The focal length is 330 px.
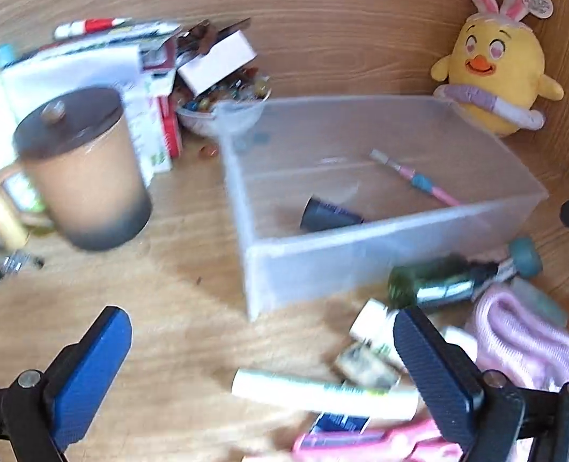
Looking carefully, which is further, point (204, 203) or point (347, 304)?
point (204, 203)

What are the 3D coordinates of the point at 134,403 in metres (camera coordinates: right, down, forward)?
(-0.092, 0.110, 0.171)

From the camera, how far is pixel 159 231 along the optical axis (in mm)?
266

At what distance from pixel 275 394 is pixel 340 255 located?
0.088 meters

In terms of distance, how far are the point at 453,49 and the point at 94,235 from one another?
51.3 centimetres

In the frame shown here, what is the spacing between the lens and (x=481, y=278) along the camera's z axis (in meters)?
0.215

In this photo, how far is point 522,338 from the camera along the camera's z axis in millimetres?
185

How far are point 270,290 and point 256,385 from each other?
0.193 ft

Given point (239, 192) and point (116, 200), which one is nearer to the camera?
point (239, 192)

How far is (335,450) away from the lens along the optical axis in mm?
149

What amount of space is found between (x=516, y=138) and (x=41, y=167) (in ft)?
1.920

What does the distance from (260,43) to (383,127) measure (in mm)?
178

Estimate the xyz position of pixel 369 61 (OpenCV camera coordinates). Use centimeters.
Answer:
(12.2, -23.4, 40.8)

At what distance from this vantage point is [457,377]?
0.227ft

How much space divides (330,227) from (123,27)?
27.7cm

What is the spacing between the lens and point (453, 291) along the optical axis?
20.2cm

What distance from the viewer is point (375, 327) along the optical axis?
0.193 m

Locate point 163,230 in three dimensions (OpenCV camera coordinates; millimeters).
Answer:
(-103, 0, 267)

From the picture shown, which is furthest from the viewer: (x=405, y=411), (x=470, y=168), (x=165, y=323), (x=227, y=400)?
(x=470, y=168)

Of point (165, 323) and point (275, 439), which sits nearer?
point (275, 439)

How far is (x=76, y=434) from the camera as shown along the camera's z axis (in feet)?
0.194

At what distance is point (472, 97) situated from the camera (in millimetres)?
341

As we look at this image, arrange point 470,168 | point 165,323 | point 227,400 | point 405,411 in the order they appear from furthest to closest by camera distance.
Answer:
point 470,168, point 165,323, point 227,400, point 405,411
